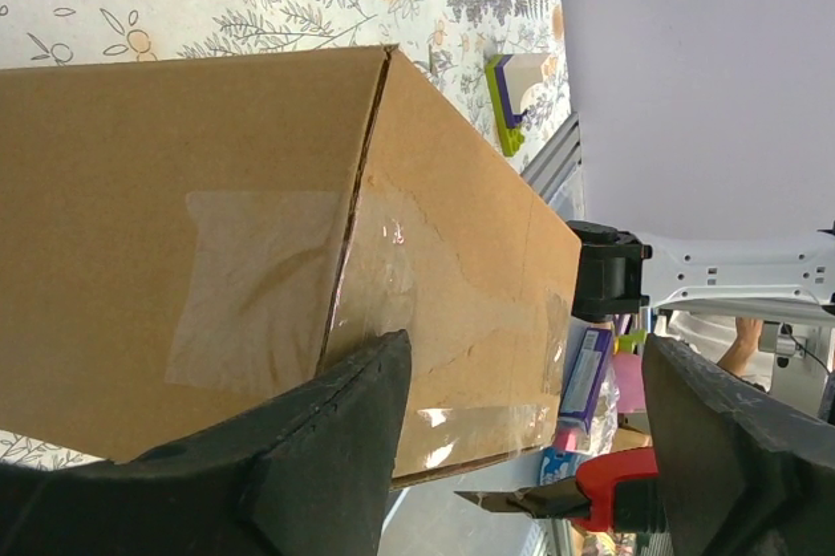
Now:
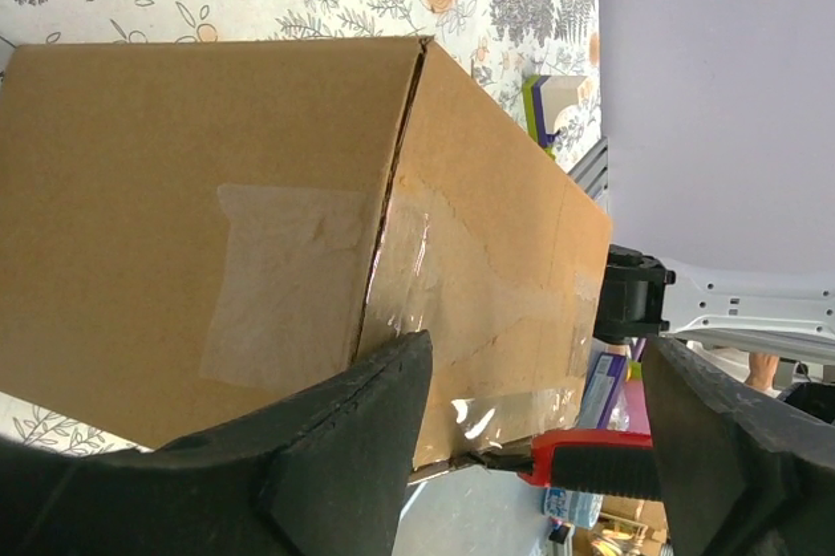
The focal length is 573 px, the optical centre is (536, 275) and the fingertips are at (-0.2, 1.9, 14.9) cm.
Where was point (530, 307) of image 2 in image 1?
[503, 319]
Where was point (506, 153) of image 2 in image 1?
[473, 162]
